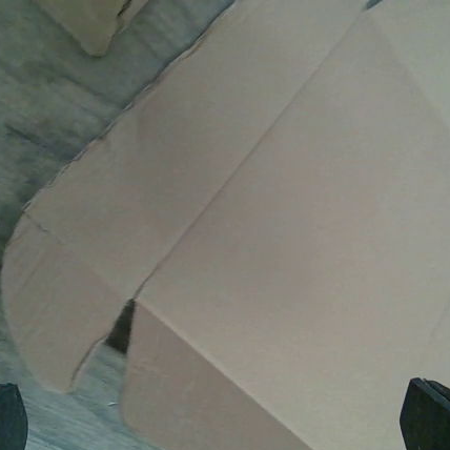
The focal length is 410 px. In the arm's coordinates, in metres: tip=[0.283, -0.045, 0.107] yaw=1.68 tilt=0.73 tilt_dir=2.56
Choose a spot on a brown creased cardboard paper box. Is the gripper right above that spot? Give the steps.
Brown creased cardboard paper box: pixel (304, 228)
Spot straight below the gripper: (104, 357)
Offset right in the picture ~ 0.115 m
Offset up in the picture ~ 0.065 m
Picture right, in the arm's axes = (cos(yaw), sin(yaw)) = (cos(1.68), sin(1.68)) = (-0.109, 0.994)
Picture up, in the arm's axes = (-sin(yaw), cos(yaw)) = (-0.994, -0.109)
Move = offset right * picture right + offset up * picture up = 0.115 * (-0.109, 0.994) + 0.065 * (-0.994, -0.109) = (-0.077, 0.107) m
Goal = tip + move = (0.283, -0.045) + (-0.077, 0.107) = (0.206, 0.062) m
Length of the move = sqrt((-0.077)**2 + 0.107**2) = 0.132 m
Lined up (within 0.02 m)? 0.132 >= 0.02, so no
